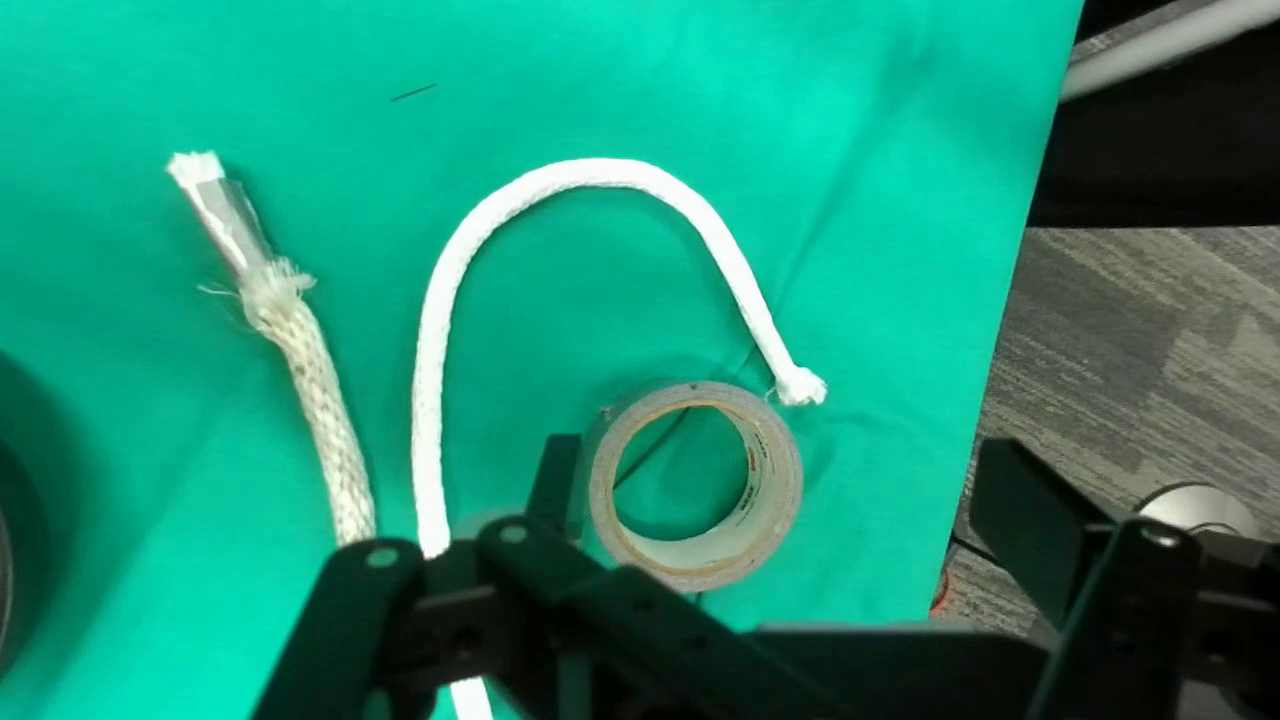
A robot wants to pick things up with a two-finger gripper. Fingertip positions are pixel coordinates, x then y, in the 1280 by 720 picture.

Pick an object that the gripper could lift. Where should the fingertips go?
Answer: [[536, 145], [560, 222]]

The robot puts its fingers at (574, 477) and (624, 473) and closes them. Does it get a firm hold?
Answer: Yes

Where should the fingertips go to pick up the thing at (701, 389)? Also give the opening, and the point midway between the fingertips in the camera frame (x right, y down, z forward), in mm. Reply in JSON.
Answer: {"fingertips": [[591, 534], [664, 361]], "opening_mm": 90, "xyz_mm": [-7, 40, 351]}

